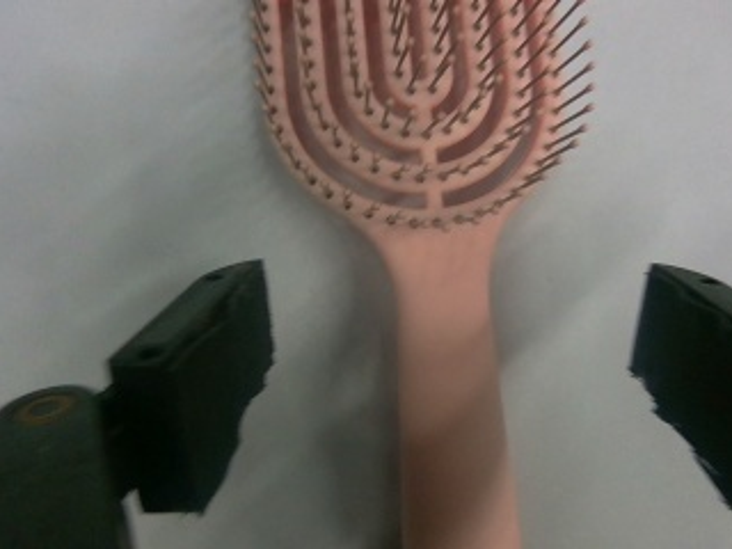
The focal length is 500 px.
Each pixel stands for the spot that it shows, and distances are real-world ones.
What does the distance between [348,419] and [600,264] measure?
0.08 m

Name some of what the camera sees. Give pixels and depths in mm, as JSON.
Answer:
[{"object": "brush handle", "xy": [449, 378], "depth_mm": 103}]

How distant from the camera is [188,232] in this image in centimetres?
12.5

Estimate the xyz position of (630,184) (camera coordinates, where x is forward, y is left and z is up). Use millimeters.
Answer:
(126, -70, 24)

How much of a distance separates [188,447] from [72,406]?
1.5 centimetres

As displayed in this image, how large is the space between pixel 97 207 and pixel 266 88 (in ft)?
0.17

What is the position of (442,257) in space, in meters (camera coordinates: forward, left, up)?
(0.105, -0.016, 0.004)

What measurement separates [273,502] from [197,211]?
0.08m

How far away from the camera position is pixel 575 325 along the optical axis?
128 mm

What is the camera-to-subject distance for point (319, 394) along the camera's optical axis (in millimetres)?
128

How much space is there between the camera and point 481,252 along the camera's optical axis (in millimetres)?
104

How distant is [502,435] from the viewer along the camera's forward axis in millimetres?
105

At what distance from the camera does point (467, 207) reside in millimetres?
105

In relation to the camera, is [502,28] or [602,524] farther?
[602,524]

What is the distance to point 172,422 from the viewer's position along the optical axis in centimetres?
6.7

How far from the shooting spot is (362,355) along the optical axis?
12.7 centimetres
